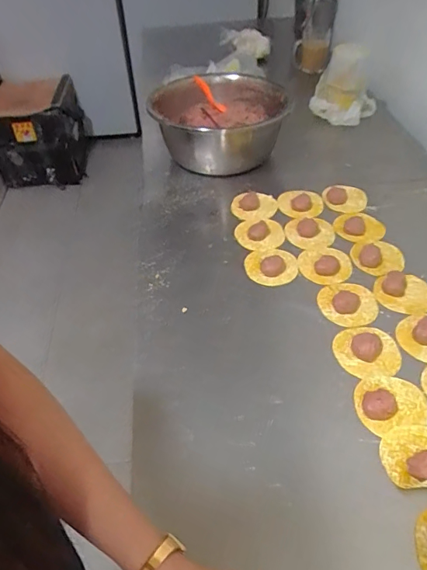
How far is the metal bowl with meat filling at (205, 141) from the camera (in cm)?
95.6
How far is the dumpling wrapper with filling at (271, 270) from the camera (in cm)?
69.6
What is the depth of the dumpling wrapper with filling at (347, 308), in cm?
63.9
